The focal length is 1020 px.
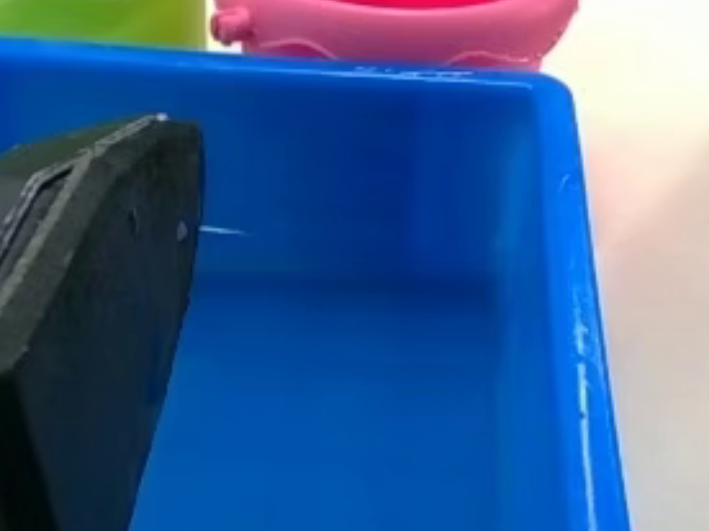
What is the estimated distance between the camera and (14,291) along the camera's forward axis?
64 millimetres

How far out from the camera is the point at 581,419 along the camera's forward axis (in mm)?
176

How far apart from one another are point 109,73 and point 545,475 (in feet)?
0.53

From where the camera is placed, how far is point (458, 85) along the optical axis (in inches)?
10.43

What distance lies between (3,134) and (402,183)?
4.36 inches

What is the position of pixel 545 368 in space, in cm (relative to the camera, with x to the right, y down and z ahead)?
(3.8, 2.1, 20.0)

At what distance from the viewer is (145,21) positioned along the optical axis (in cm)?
32.2

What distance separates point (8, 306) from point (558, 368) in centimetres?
14.0

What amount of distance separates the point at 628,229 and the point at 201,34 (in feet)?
0.54

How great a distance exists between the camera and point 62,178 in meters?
0.07

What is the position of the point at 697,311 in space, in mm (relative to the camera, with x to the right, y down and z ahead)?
(111, 15, 317)

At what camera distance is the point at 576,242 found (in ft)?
0.71

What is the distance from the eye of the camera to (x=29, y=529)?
0.218ft

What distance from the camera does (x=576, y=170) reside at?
0.24m

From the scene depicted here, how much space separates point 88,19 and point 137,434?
0.835ft

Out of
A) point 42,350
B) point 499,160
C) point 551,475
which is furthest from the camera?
point 499,160

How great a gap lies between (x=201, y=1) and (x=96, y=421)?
28.9 cm

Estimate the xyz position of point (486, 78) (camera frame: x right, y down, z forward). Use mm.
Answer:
(35, -50, 264)

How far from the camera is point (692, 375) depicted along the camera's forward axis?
29.3 centimetres

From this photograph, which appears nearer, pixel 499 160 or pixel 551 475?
pixel 551 475

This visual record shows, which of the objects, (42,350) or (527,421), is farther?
(527,421)

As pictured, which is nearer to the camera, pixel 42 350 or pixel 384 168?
pixel 42 350

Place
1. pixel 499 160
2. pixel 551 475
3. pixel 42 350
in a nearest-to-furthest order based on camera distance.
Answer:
pixel 42 350 → pixel 551 475 → pixel 499 160
